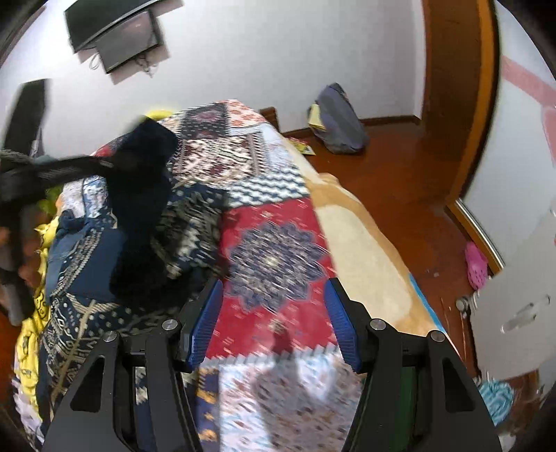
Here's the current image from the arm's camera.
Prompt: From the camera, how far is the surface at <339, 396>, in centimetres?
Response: 13.2 cm

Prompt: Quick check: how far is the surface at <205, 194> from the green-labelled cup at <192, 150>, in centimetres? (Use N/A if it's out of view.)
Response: N/A

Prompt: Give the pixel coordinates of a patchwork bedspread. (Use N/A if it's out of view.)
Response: <275, 250>

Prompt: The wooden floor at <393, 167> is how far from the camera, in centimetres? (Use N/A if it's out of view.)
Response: 110.7 cm

